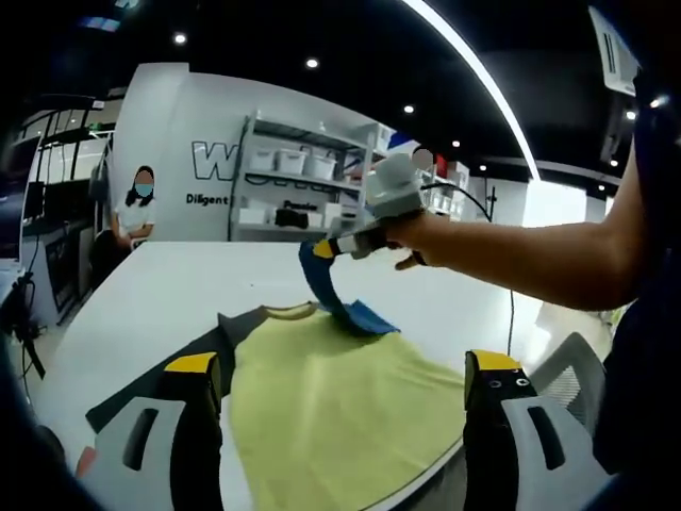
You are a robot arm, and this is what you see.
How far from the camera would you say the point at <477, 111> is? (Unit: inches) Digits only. 113.5
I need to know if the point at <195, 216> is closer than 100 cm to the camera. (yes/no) no
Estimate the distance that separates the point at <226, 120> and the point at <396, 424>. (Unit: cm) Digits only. 299.6
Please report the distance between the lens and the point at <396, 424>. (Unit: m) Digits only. 0.218
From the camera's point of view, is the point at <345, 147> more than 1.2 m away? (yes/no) yes
